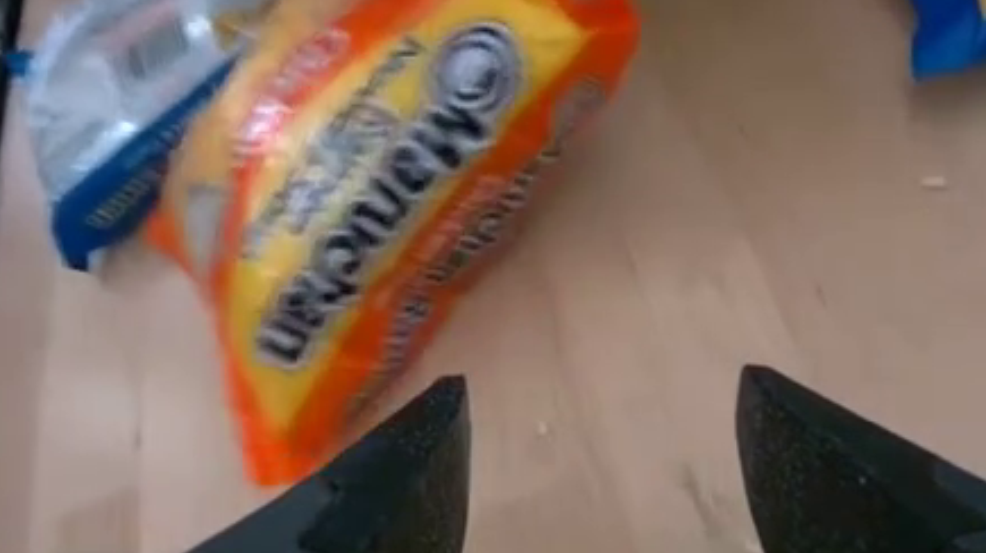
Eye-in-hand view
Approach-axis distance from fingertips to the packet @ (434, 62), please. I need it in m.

About 0.088 meters along the axis.

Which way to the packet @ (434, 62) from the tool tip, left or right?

Easy: left.

